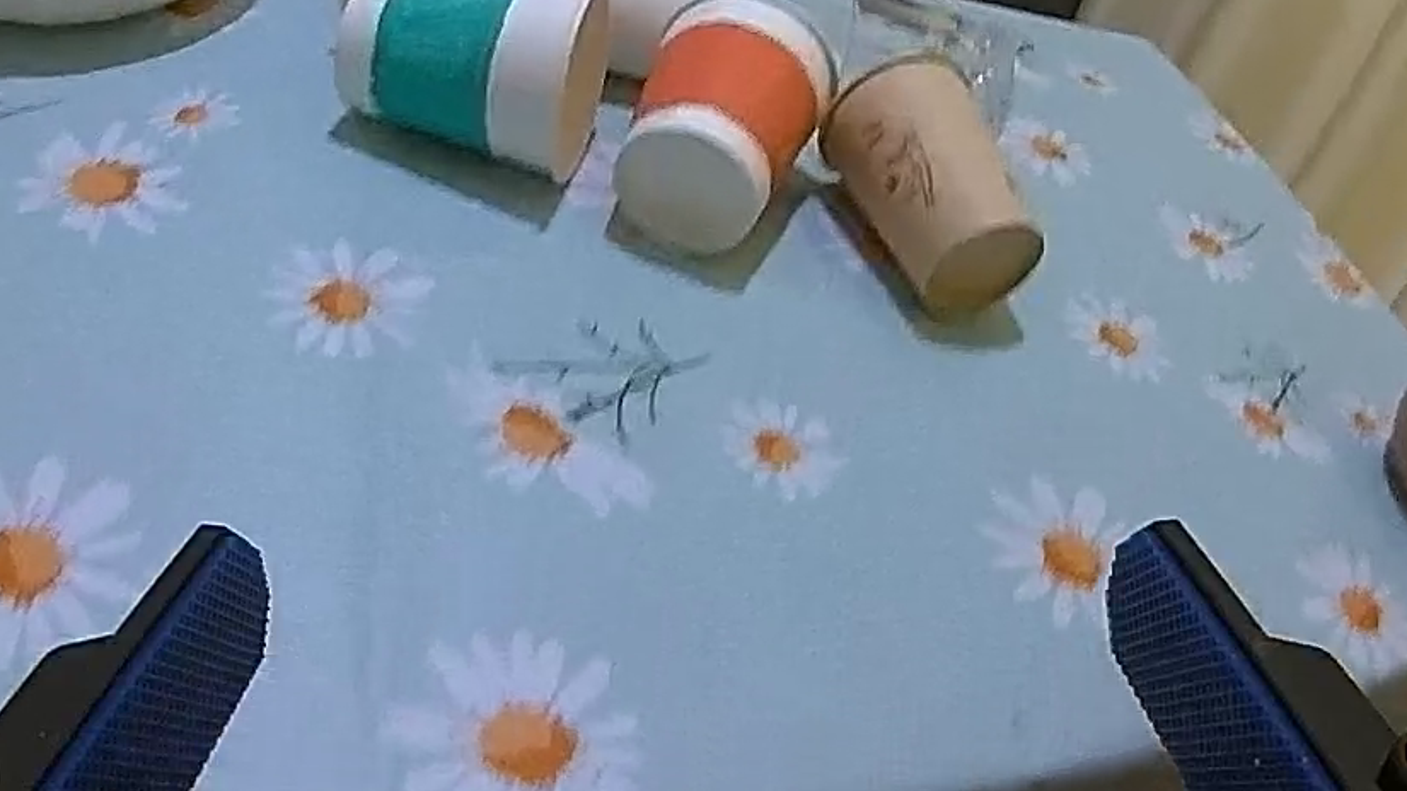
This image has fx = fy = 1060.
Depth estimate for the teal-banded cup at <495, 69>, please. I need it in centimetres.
around 35.9 cm

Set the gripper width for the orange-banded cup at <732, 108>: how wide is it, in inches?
around 2.4 in

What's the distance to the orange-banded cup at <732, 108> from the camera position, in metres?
around 0.369 m

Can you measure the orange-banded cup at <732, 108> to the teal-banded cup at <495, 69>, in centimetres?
around 8.4 cm

